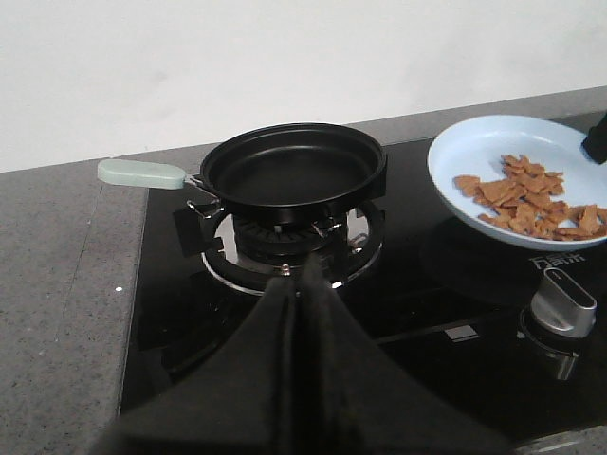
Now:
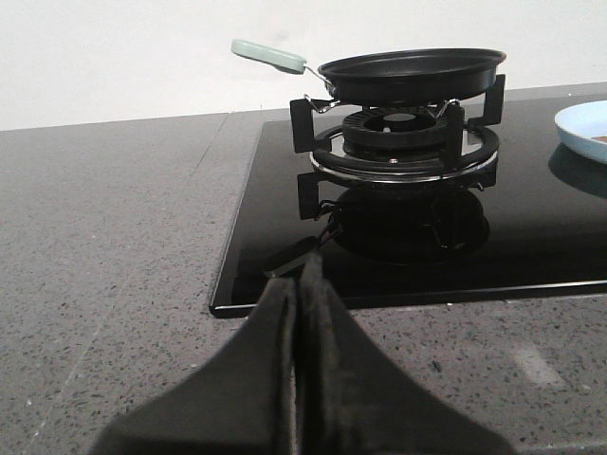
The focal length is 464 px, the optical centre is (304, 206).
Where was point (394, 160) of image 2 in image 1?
[286, 266]
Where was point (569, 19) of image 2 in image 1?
[446, 49]
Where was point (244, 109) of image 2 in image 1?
[127, 153]
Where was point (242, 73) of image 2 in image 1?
[119, 117]
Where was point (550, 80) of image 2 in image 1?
[431, 105]
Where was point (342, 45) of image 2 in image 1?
[228, 83]
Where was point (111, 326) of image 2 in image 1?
out of view
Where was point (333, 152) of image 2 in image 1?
[225, 250]
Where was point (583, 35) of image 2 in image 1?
[460, 63]
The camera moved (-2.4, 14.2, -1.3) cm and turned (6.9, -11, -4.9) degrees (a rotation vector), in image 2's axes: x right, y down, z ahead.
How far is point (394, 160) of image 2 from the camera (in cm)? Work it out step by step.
In image 1: (286, 266)
Lens distortion: small
Corrected for the turn = (286, 266) rotated by (-6.9, 11, 4.9) degrees = (369, 327)
Parallax in y = 327 − 160 = 167 px
Pixels from centre = 327 − 206 = 121 px
Depth = (focal length × move down − pixels from centre × move ahead) / parallax = (464 × 14.2 − 121 × (-1.3)) / 167 = (6588.8 − (-157.3)) / 167 = 6746.1 / 167 = 40.4 cm
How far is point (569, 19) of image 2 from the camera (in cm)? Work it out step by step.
In image 1: (446, 49)
Lens distortion: small
Corrected for the turn = (446, 49) rotated by (-6.9, 11, 4.9) degrees = (556, 116)
Parallax in y = 116 − 19 = 97 px
Pixels from centre = 116 − 206 = -90 px
Depth = (focal length × move down − pixels from centre × move ahead) / parallax = (464 × 14.2 − (-90) × (-1.3)) / 97 = (6588.8 − 117) / 97 = 6471.8 / 97 = 66.7 cm
